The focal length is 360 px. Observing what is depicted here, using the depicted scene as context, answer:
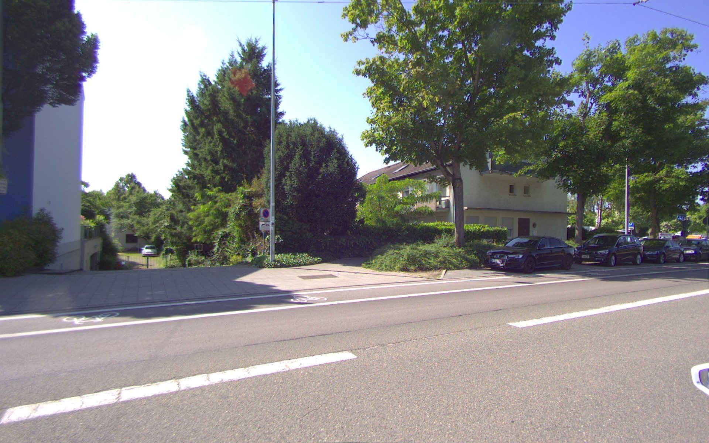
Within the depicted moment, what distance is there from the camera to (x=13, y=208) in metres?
12.9

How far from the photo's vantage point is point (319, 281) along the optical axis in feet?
35.1

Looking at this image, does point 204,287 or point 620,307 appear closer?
point 620,307

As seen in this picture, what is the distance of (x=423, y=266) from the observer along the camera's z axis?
1458 cm

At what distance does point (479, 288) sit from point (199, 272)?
27.9 ft

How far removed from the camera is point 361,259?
16334mm

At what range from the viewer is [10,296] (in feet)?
25.8

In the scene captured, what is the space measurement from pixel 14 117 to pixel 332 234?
11.8 meters

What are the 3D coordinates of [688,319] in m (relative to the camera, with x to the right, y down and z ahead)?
(5.63, 1.56, 6.17)

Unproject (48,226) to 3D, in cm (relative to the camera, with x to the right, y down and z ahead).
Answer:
(-982, 8, 1156)

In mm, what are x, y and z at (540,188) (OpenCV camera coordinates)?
(15973, -2958, 31747)

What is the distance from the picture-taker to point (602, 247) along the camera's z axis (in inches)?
725

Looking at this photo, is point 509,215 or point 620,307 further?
point 509,215

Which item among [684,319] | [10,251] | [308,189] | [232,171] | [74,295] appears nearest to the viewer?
[684,319]

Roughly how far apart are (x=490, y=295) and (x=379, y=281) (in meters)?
3.66

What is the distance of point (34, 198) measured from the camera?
1321 centimetres

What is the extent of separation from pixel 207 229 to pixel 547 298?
24483 mm

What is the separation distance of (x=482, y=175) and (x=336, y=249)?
16.8 metres

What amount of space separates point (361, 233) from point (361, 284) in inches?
334

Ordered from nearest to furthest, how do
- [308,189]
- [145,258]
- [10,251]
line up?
[10,251] → [308,189] → [145,258]

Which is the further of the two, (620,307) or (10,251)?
(10,251)

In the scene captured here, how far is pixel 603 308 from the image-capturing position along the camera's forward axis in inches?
276

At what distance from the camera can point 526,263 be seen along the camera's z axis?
1474 cm
